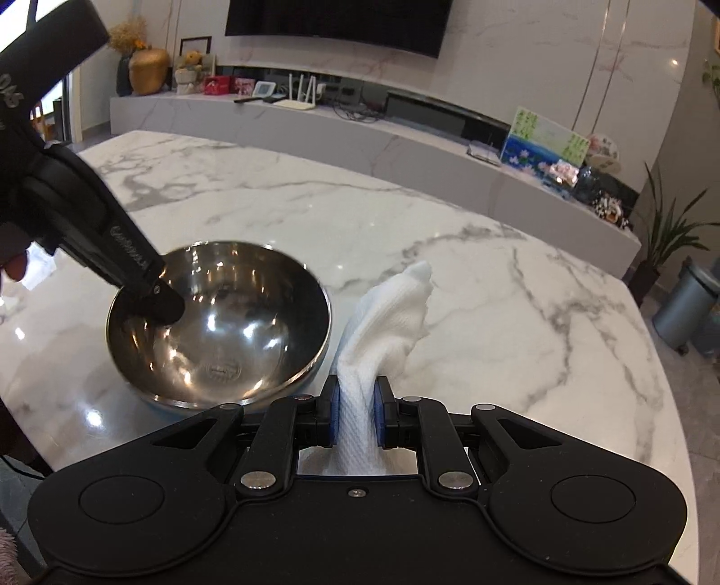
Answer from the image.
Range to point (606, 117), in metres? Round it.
1.06
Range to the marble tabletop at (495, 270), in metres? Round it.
0.39
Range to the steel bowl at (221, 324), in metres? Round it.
0.21
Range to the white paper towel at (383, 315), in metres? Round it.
0.15
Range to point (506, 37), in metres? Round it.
1.03
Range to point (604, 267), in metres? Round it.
1.24
